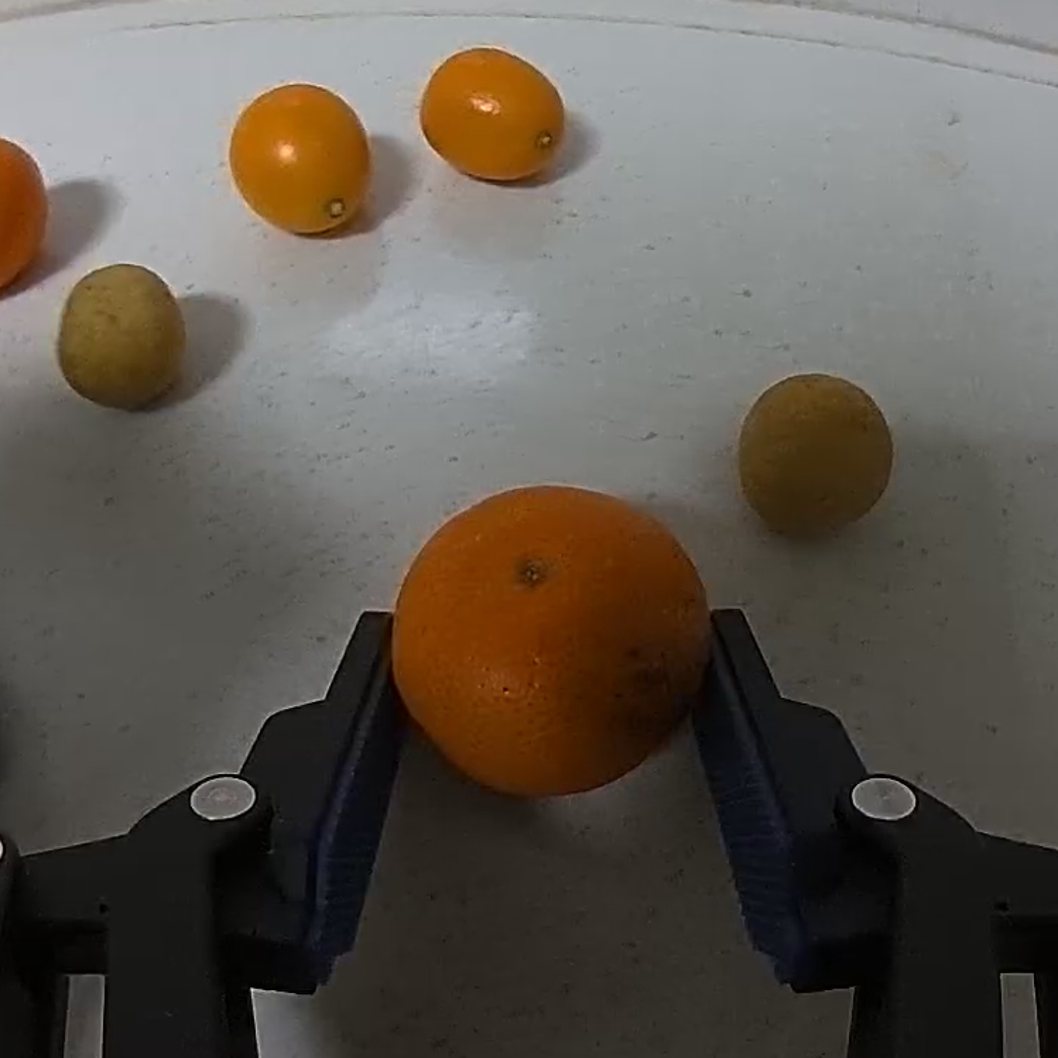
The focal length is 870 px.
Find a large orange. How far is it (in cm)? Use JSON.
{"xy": [548, 616], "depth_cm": 9.5}
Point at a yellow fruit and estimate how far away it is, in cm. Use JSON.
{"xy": [125, 324], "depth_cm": 14.5}
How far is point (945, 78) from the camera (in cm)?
24.8
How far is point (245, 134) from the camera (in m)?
0.180
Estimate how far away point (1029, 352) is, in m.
0.171
